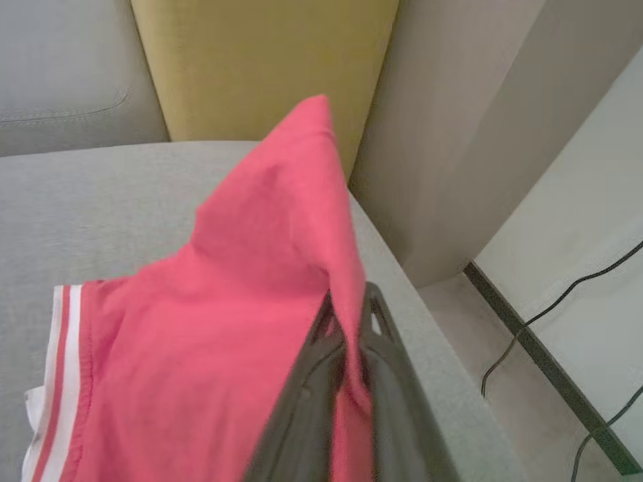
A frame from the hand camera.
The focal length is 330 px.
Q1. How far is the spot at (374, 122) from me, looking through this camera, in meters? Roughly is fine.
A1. 0.59 m.

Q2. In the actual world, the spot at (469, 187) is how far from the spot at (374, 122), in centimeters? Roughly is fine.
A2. 20 cm.

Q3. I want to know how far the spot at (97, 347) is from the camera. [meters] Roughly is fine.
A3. 0.19 m.

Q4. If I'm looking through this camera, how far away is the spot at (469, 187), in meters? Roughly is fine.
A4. 0.50 m.

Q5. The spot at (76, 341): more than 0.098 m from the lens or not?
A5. Yes.

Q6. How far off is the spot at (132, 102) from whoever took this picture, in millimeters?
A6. 506 mm.

